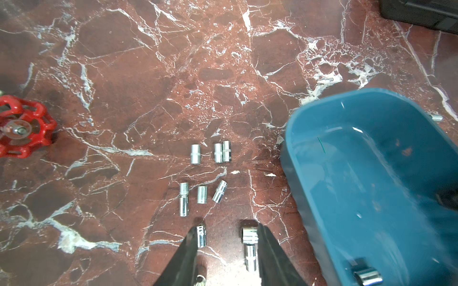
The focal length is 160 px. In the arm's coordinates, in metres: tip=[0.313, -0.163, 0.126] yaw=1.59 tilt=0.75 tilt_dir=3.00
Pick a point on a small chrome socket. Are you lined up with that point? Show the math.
Small chrome socket: at (223, 185)
Going straight down, the gripper lands at: (216, 210)
Gap right in the picture ~ 0.008 m
Gap up in the picture ~ 0.028 m
Picture right, in the arm's axes = (cos(yaw), sin(yaw)) = (cos(1.59), sin(1.59)) = (-0.019, 1.000)
Picture up, in the arm's axes = (-sin(yaw), cos(yaw)) = (-1.000, -0.019)
Move = gap right * picture right + gap up * picture up = 0.008 * (-0.019, 1.000) + 0.028 * (-1.000, -0.019) = (-0.028, 0.007) m
Target = tip + move = (0.313, -0.163) + (-0.028, 0.007) = (0.285, -0.156) m
Length of the move = sqrt((-0.028)**2 + 0.007**2) = 0.029 m
Lined up (within 0.02 m)? 0.029 >= 0.02, so no
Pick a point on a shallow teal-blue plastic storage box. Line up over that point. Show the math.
Shallow teal-blue plastic storage box: at (369, 159)
Going straight down, the gripper lands at: (216, 210)
Gap right in the picture ~ 0.212 m
Gap up in the picture ~ 0.060 m
Picture right, in the arm's axes = (cos(yaw), sin(yaw)) = (cos(1.59), sin(1.59)) = (-0.019, 1.000)
Picture up, in the arm's axes = (-sin(yaw), cos(yaw)) = (-1.000, -0.019)
Move = gap right * picture right + gap up * picture up = 0.212 * (-0.019, 1.000) + 0.060 * (-1.000, -0.019) = (-0.064, 0.211) m
Target = tip + move = (0.313, -0.163) + (-0.064, 0.211) = (0.249, 0.048) m
Length of the move = sqrt((-0.064)**2 + 0.211**2) = 0.220 m
Lined up before moving (within 0.02 m)? 0.220 >= 0.02, so no
